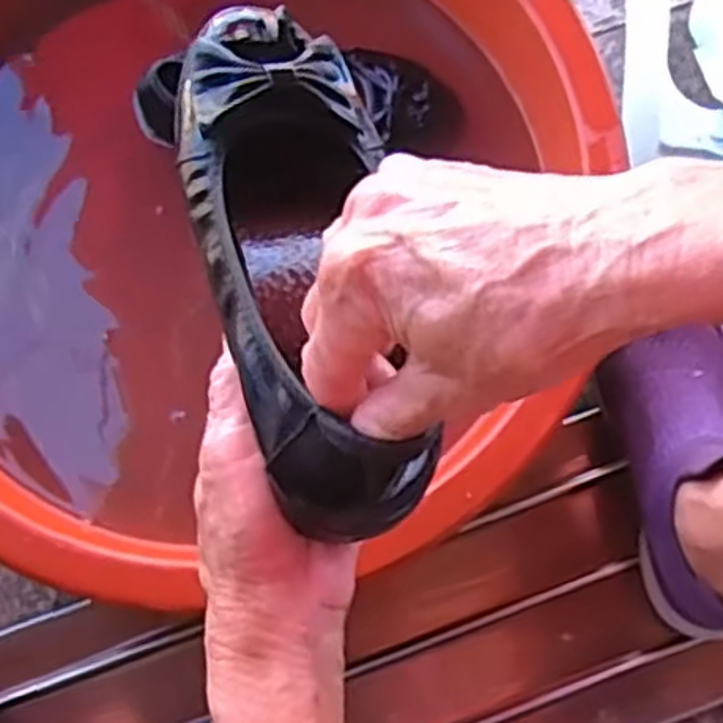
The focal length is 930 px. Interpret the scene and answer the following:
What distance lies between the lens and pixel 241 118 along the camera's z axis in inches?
14.91

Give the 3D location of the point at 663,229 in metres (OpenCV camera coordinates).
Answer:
(0.075, -0.033, 0.232)

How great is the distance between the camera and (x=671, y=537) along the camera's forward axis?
59.6 cm

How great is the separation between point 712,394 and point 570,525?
506 mm

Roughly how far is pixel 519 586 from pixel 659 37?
0.67 metres

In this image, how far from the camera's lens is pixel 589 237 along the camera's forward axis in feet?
0.79

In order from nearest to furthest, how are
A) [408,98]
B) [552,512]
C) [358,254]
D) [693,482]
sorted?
1. [358,254]
2. [693,482]
3. [408,98]
4. [552,512]

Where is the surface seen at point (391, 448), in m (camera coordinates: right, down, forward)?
(0.010, 0.028, 0.302)

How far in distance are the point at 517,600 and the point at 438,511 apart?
0.61 m

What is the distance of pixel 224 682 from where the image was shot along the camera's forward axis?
335 millimetres

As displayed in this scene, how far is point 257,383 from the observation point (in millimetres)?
338

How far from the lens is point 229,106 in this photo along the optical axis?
37.6 cm

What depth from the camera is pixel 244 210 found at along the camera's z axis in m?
0.38

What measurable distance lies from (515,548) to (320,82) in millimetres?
831

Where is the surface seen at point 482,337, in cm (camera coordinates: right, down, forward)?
(3.3, -0.6, 25.2)

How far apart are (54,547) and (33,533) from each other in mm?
16

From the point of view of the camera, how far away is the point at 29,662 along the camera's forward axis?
0.74 m

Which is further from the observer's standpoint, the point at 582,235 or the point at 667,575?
the point at 667,575

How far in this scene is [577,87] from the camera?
2.028 feet

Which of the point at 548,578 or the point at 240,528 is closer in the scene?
the point at 240,528

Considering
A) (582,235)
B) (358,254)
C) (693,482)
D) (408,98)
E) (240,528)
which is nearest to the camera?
(582,235)

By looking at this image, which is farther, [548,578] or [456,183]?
[548,578]
